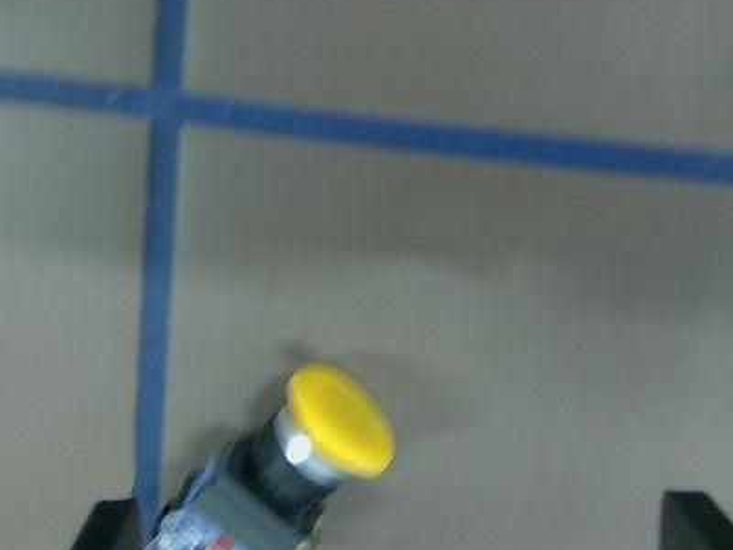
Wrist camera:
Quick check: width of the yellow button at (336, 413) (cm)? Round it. 4 cm
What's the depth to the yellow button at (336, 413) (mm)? 253 mm
